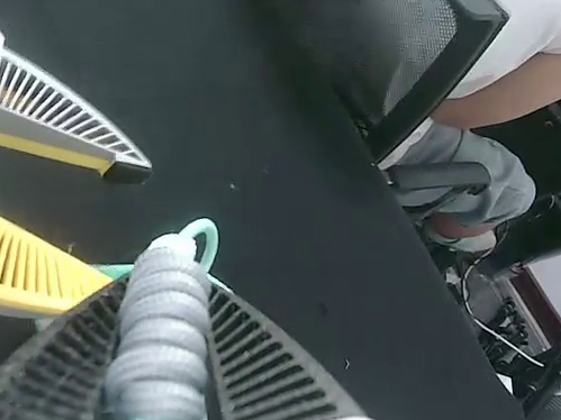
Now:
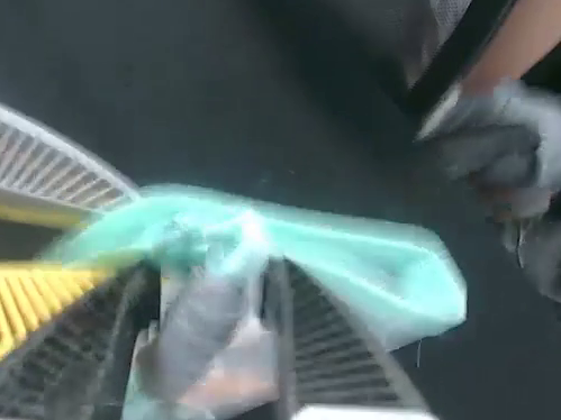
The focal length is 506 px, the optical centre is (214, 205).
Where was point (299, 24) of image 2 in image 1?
[280, 53]
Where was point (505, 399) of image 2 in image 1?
[417, 402]
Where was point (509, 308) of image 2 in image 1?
[431, 325]
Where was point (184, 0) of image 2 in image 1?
[181, 18]
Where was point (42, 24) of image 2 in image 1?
[50, 23]
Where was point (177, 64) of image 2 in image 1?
[167, 75]
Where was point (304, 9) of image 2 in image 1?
[286, 41]
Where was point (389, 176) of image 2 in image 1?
[342, 199]
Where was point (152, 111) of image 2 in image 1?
[141, 115]
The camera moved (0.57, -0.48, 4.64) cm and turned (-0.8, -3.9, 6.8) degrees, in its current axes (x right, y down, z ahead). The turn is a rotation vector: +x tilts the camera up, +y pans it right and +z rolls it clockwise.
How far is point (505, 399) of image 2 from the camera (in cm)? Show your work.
Match in image 1: (417, 402)
Lens distortion: small
Corrected for the turn = (417, 402) rotated by (0.8, 3.9, -6.8) degrees = (479, 372)
Disparity in y = 372 − 399 = -27 px
Pixels from centre = 372 − 205 = 167 px
Depth = (focal length × move down − pixels from centre × move ahead) / disparity = (506 × (-0.48) − 167 × 4.64) / (-27) = (-242.88 − 774.88) / (-27) = -1017.76 / (-27) = 37.7 cm
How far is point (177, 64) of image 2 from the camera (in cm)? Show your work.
Match in image 1: (167, 75)
Lens distortion: small
Corrected for the turn = (167, 75) rotated by (0.8, 3.9, -6.8) degrees = (186, 73)
Disparity in x = 186 − 177 = 9 px, too small to triangulate
Estimated depth ≈ 41.6 cm
